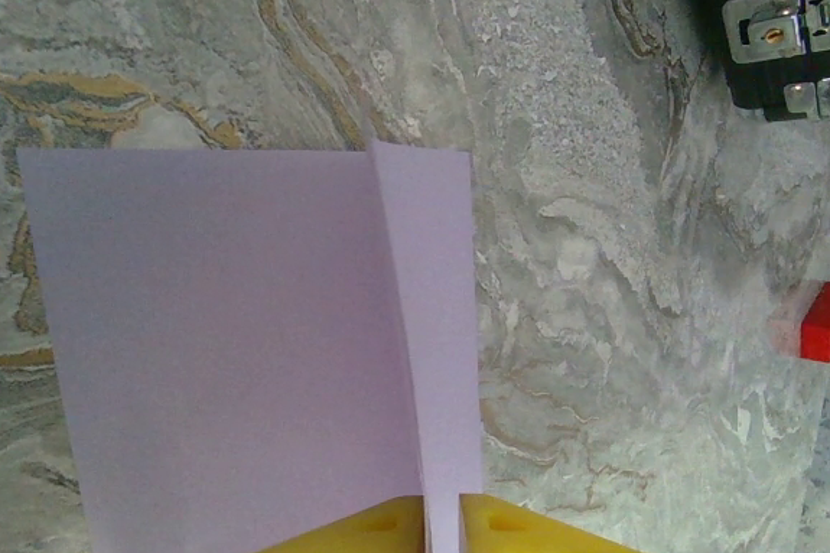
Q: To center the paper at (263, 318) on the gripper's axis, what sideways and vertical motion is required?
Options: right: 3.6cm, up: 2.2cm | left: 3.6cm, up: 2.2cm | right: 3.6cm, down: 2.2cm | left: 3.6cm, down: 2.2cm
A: left: 3.6cm, up: 2.2cm
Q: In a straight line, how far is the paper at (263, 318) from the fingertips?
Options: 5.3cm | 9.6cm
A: 5.3cm
